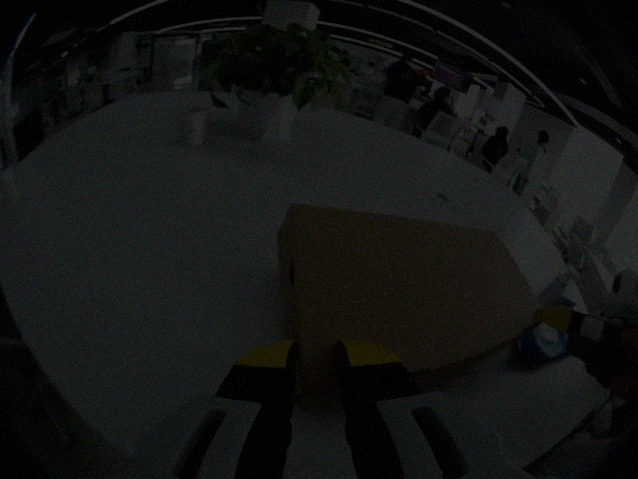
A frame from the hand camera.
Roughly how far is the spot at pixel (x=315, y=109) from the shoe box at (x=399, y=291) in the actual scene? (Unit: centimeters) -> Approximately 48.8 cm.
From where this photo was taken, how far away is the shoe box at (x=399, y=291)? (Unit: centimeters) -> Approximately 15.4 cm.
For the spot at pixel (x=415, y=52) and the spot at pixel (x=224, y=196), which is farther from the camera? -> The spot at pixel (x=415, y=52).
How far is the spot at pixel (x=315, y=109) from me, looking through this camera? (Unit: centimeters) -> Approximately 49.1 cm.
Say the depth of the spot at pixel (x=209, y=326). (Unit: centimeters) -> Approximately 19.5 cm.
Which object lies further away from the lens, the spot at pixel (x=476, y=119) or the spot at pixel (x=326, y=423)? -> The spot at pixel (x=476, y=119).
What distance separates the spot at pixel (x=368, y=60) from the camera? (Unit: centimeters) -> Approximately 480.9 cm.
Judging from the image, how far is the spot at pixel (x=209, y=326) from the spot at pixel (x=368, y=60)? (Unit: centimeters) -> Approximately 689.4 cm.
